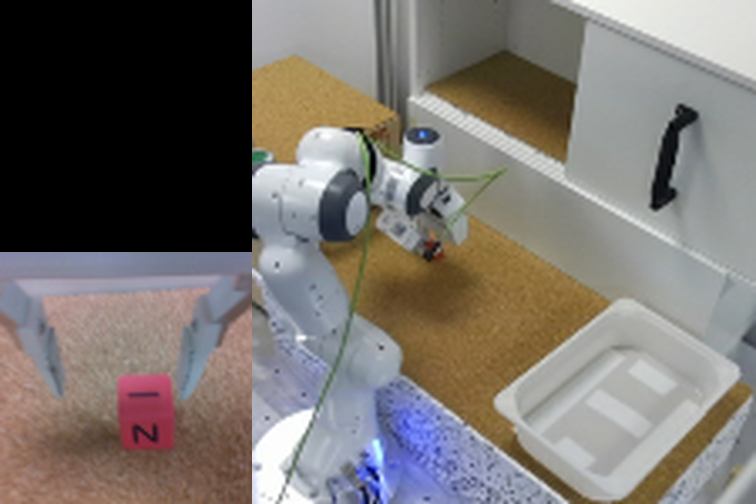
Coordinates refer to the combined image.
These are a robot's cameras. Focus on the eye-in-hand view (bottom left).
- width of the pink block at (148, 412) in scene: 3.4 centimeters
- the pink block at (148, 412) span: 4.8 centimeters
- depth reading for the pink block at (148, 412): 19.7 centimeters
